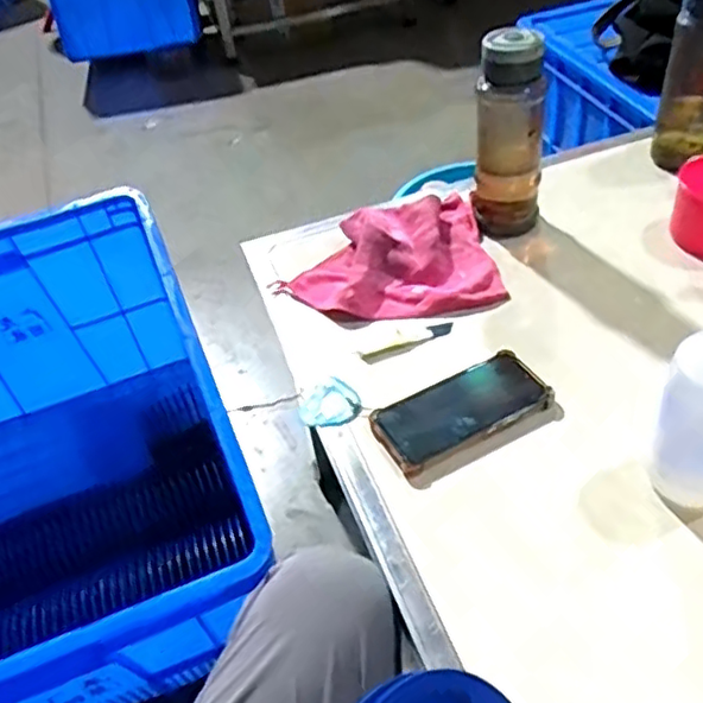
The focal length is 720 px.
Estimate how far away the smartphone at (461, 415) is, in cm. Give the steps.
Edges: (385, 449), (533, 373)
True size parallel to the image plane ≈ 15.7 cm
Size in pixels = √((533 − 385)² + (449 − 373)²) = 166 px
Depth = focal length × true size / size in pixels = 720 × 15.7 / 166 = 68.1 cm
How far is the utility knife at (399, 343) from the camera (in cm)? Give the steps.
Edges: (356, 353), (452, 321)
True size parallel to the image plane ≈ 10.7 cm
Size in pixels = √((452 − 356)² + (353 − 321)²) = 101 px
Depth = focal length × true size / size in pixels = 720 × 10.7 / 101 = 76.3 cm
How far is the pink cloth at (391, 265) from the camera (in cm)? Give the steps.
Edges: (274, 289), (485, 249)
True size parallel to the image plane ≈ 24.8 cm
Size in pixels = √((485 − 274)² + (289 − 249)²) = 215 px
Depth = focal length × true size / size in pixels = 720 × 24.8 / 215 = 83.1 cm
